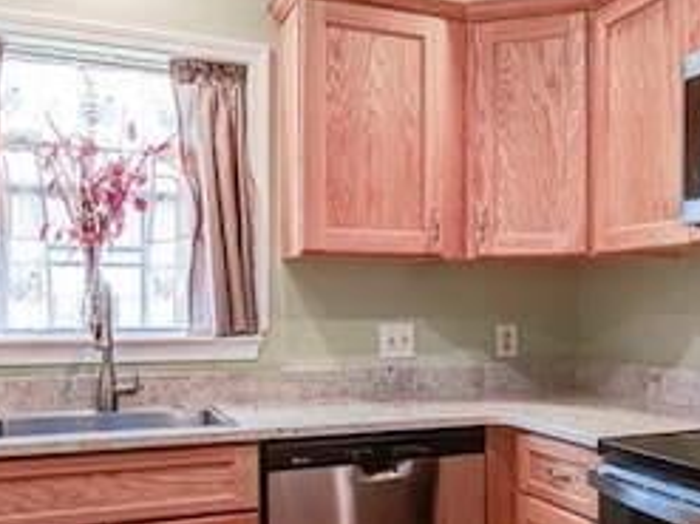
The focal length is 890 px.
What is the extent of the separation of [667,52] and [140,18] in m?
1.63

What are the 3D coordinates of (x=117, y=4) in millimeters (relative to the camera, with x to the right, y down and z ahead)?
(-686, -795, 2947)

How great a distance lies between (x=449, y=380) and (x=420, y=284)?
36 centimetres

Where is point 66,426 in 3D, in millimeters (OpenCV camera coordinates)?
(-780, 469, 2771)

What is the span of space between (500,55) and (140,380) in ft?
4.93

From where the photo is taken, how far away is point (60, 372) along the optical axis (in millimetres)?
2865

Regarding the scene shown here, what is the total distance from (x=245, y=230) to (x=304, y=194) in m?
0.31

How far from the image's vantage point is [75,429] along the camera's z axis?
2.77 meters

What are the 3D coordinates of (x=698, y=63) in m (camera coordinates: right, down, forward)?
(0.85, -0.49, 2.05)

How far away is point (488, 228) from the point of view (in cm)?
284

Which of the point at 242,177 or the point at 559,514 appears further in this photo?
the point at 242,177

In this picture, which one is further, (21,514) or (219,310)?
(219,310)

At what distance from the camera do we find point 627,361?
9.77ft

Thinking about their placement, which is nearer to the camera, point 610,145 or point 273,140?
point 610,145

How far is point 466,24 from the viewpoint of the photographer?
2.88m

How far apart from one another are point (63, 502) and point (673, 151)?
1.74 metres

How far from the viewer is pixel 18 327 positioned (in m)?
2.91

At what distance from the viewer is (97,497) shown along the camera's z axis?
2.32m

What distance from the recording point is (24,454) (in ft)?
7.43

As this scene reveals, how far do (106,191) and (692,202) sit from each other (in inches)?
68.1

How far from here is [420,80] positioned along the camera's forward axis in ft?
9.36
